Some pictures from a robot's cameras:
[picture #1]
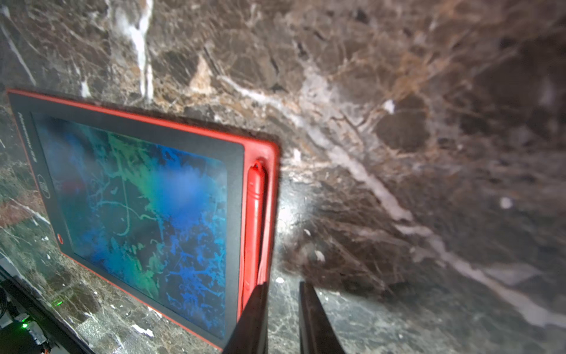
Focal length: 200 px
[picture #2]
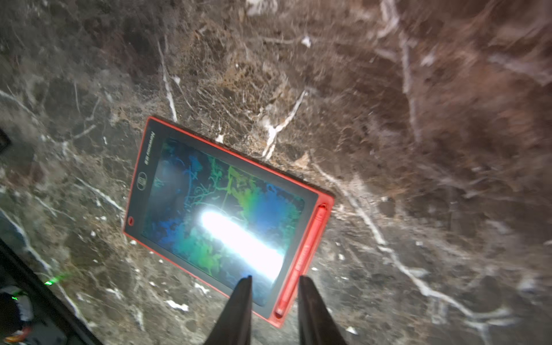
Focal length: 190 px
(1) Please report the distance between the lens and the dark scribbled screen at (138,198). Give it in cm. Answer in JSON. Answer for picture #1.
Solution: {"result_cm": 12.7}
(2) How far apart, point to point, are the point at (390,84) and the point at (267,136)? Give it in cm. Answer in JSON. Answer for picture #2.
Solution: {"result_cm": 11.6}
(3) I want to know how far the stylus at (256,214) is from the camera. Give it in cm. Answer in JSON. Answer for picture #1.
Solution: {"result_cm": 9.2}
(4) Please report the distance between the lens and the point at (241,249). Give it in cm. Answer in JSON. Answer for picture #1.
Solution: {"result_cm": 10.5}
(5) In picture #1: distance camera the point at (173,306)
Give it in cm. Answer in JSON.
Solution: {"result_cm": 14.9}
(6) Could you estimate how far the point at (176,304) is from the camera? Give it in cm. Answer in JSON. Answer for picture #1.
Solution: {"result_cm": 14.6}
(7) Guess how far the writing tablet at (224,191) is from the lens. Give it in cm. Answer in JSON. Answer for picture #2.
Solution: {"result_cm": 20.7}
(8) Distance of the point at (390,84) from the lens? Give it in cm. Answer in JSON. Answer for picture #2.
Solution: {"result_cm": 16.5}
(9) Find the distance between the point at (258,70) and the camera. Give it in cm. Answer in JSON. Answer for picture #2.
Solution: {"result_cm": 19.3}
